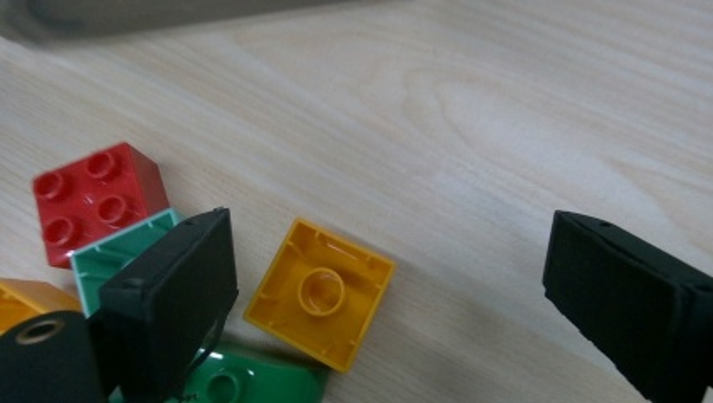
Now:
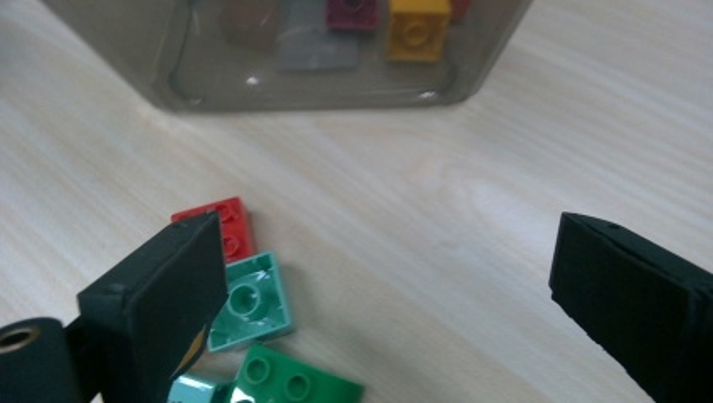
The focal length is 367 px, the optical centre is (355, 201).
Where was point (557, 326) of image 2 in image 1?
hidden
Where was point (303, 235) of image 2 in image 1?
[229, 185]
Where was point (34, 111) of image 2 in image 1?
out of view
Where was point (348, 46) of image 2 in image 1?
out of view
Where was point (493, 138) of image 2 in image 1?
[468, 28]
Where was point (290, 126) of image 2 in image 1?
[199, 46]
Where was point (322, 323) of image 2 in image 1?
hidden
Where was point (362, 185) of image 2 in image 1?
[301, 110]
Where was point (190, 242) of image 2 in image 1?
on the gripper
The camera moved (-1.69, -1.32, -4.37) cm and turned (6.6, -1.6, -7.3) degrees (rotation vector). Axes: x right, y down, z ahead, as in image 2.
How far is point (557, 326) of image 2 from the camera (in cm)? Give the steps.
Same point in image 1: hidden, so can't triangulate
Estimated depth ~ 16.2 cm
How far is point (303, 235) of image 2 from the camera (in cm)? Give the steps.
Same point in image 1: (229, 185)
Lens distortion: small
Corrected for the turn = (229, 185) rotated by (-6.6, 1.6, 7.3) degrees = (241, 212)
Shift in x = 241 - 303 = -62 px
Pixels from centre = 241 - 355 = -114 px
Depth = (focal length * move right - pixels from centre * move ahead) / shift = (367 * (-1.69) - (-114) * (-4.37)) / (-62) = (-620.23 - 498.18) / (-62) = -1118.41 / (-62) = 18.0 cm
